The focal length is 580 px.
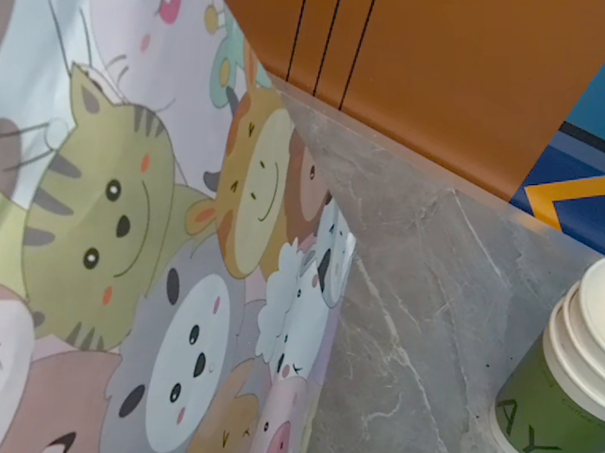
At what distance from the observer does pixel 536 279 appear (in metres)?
0.570

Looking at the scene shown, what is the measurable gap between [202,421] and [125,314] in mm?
61

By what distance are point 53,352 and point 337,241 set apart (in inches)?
6.35

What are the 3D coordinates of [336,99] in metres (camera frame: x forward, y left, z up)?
(0.703, -0.029, 0.131)

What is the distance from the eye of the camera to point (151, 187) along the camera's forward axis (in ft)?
0.502

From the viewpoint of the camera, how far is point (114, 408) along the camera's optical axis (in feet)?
0.500

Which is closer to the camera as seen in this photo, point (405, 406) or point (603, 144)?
point (405, 406)

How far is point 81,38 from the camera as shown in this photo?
0.409 ft

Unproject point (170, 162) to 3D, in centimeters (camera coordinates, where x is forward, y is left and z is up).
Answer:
(15.9, 3.8, 1.6)

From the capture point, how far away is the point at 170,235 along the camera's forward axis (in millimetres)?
165

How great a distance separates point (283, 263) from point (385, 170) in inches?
16.09

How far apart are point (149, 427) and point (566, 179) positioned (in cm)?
54.5

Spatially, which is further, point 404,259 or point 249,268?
point 404,259

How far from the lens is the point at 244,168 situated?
0.196 meters

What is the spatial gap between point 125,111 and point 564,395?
334 millimetres

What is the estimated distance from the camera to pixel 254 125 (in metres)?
0.198

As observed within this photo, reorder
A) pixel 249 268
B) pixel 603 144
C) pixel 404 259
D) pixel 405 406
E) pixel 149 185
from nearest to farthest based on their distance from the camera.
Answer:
pixel 149 185, pixel 249 268, pixel 405 406, pixel 404 259, pixel 603 144

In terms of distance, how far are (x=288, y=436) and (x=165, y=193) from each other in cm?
13.7

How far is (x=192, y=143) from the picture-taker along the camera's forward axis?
0.167m

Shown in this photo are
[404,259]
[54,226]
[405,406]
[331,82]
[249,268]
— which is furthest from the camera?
[331,82]

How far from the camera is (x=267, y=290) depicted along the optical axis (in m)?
0.221

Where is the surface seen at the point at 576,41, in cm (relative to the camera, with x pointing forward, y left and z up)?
(55.7, -21.6, 13.8)

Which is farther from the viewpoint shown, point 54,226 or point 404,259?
point 404,259
